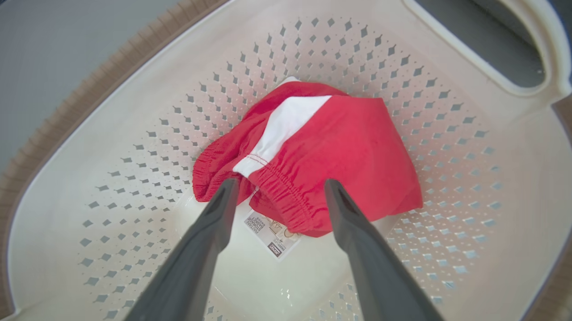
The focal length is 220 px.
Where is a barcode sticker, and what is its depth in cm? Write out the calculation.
Position in the image: (273, 234)
Edges: (243, 222), (292, 249)
Span in the image = sqrt((292 - 243)^2 + (249 - 222)^2) = 56 px
Actual span ≈ 6.1 cm
Depth = focal length * actual span / span in the image = 220 * 6.1 / 56 = 24.0 cm
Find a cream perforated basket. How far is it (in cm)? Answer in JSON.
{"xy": [134, 111], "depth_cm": 13.3}
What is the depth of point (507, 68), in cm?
11.7
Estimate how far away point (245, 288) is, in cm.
22.9
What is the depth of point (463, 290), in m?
0.13
